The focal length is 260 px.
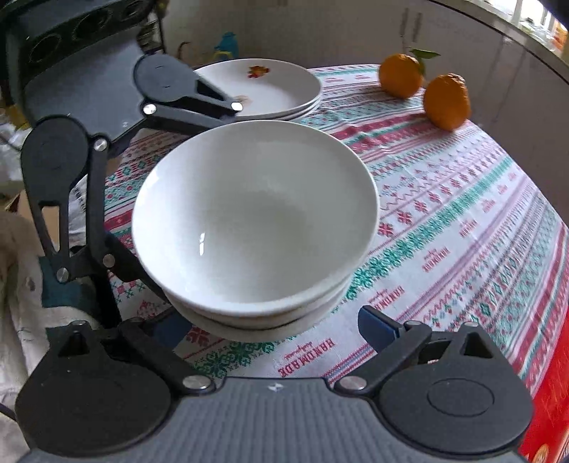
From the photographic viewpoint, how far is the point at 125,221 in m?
0.210

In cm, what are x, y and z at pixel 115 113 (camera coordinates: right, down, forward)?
(-9.2, -7.5, 11.9)

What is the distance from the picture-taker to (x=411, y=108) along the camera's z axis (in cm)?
35.3

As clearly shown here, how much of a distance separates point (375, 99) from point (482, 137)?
0.701 feet

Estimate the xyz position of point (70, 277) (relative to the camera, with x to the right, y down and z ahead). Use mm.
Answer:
(-105, 17, 105)

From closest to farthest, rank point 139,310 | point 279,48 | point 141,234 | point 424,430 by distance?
point 424,430 < point 141,234 < point 139,310 < point 279,48

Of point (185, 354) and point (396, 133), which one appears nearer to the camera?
point (185, 354)

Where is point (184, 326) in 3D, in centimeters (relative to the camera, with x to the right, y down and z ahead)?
(-4.6, 4.1, 12.3)

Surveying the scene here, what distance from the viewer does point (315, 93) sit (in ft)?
0.876

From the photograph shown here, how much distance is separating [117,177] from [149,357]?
0.241 metres

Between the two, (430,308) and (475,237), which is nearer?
(430,308)

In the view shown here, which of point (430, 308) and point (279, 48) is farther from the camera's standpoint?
point (279, 48)

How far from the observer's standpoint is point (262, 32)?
136.3 cm

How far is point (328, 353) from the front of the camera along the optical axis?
0.531 feet

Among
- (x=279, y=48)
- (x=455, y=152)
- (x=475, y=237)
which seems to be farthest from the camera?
(x=279, y=48)

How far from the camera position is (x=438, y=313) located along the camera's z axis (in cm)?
17.6

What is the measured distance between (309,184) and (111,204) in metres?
0.193

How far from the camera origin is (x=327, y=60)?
3.744 feet

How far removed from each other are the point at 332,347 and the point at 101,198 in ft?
0.544

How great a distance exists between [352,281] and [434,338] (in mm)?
110

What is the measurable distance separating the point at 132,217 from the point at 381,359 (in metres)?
0.111

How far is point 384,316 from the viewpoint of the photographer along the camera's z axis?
0.386 feet

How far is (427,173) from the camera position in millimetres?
264
